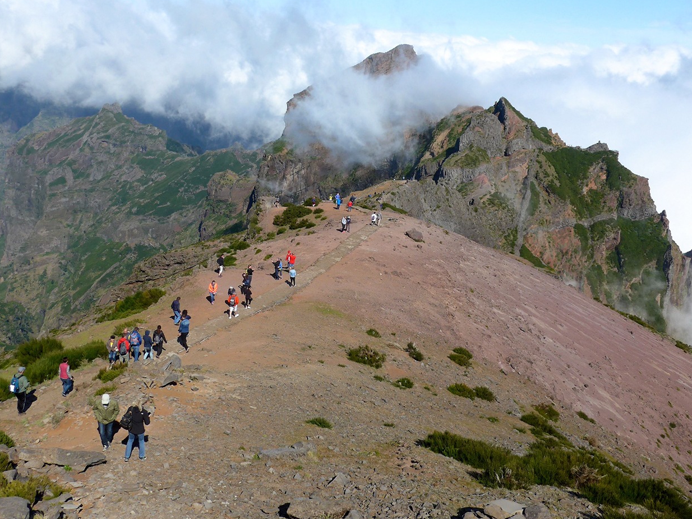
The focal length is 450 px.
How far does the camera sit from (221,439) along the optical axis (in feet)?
56.8

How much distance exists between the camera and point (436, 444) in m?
19.1

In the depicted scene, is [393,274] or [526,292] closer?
[393,274]

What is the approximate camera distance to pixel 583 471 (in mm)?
16792

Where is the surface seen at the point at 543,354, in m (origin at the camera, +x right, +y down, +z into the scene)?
(18.30, 8.87, 42.11)

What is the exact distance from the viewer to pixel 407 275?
46.1m

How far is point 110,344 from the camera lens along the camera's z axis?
85.6 feet

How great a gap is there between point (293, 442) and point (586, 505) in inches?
409

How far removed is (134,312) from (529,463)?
3324 cm

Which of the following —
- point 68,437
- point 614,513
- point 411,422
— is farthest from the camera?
point 411,422

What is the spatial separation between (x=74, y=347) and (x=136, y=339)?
6144 mm

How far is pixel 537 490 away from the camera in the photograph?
1545cm

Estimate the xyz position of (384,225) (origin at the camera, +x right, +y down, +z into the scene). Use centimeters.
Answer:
(530, -463, 6175)

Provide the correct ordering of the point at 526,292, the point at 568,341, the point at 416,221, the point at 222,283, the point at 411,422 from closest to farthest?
1. the point at 411,422
2. the point at 222,283
3. the point at 568,341
4. the point at 526,292
5. the point at 416,221

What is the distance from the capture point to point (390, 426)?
70.1 ft

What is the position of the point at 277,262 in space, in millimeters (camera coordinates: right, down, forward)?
(-6249, 273, 41546)

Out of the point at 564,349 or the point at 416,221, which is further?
the point at 416,221

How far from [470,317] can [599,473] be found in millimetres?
24394

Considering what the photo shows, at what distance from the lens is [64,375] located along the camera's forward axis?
898 inches

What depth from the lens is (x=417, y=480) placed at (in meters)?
15.4

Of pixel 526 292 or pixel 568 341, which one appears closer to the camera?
pixel 568 341

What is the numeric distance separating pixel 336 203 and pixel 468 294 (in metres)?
28.7

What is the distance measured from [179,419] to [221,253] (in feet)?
119
